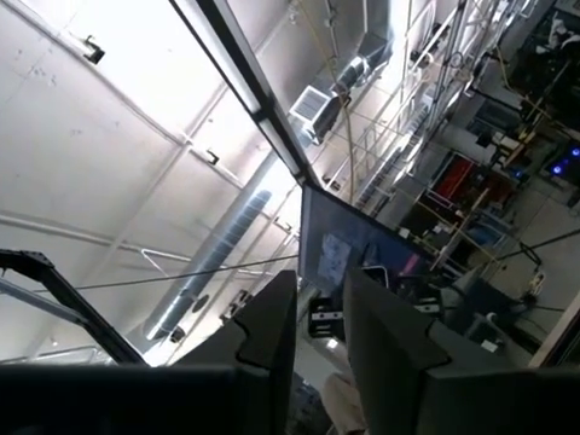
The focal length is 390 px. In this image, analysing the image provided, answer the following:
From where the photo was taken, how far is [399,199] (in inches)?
216.72

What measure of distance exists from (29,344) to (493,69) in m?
5.96

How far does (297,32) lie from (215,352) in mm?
3696

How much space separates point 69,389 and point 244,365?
2.7cm

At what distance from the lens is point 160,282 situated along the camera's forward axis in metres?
4.14

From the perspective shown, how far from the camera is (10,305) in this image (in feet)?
9.27

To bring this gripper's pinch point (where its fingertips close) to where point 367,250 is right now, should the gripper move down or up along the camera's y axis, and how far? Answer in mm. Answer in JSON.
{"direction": "down", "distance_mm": 81}

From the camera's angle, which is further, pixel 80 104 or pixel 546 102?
pixel 546 102

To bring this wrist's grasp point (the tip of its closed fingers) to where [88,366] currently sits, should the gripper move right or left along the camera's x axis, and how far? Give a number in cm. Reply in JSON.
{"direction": "left", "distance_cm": 2.7}

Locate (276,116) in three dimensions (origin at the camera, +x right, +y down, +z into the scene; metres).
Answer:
(-0.089, -0.631, 2.458)

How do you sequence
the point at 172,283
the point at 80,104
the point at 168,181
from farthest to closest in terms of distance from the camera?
1. the point at 172,283
2. the point at 168,181
3. the point at 80,104

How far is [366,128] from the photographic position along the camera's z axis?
5.07 meters

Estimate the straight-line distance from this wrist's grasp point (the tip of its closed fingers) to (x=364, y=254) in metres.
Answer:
1.13

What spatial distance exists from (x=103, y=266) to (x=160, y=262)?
0.63 meters

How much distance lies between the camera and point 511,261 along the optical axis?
14.865ft

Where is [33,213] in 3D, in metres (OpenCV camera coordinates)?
(-1.746, -0.029, 2.615)

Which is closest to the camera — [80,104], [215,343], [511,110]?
[215,343]

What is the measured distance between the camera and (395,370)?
0.07 m

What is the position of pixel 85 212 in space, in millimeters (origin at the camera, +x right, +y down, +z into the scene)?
(-1551, -41, 2927)

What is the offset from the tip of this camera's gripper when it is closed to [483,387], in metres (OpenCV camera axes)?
(0.013, 0.000, -0.065)

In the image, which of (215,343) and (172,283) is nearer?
(215,343)

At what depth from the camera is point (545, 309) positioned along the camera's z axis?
10.655 ft

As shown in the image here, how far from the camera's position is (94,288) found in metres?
3.43

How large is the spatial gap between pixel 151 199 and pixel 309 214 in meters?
2.47

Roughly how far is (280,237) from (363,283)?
5.16m

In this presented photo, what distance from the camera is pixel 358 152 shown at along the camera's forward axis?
5.19 meters
